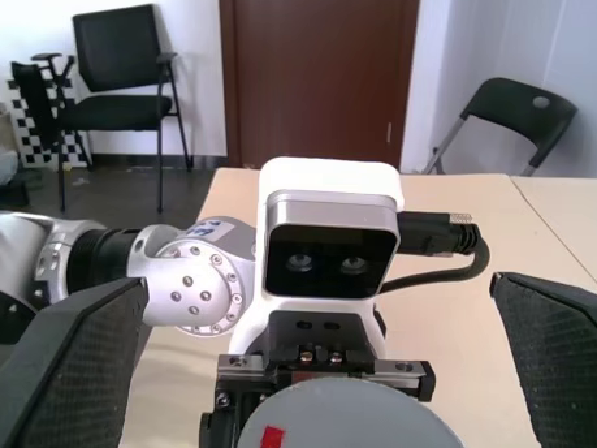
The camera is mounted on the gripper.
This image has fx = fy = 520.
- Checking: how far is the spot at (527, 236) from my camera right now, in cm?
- around 59.6 cm
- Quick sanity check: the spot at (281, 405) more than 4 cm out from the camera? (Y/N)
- Y
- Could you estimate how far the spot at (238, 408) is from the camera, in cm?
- around 14.9 cm
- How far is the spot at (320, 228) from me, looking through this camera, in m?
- around 0.149 m
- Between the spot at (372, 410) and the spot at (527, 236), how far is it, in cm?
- around 55.4 cm
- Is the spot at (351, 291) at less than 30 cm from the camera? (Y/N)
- Y
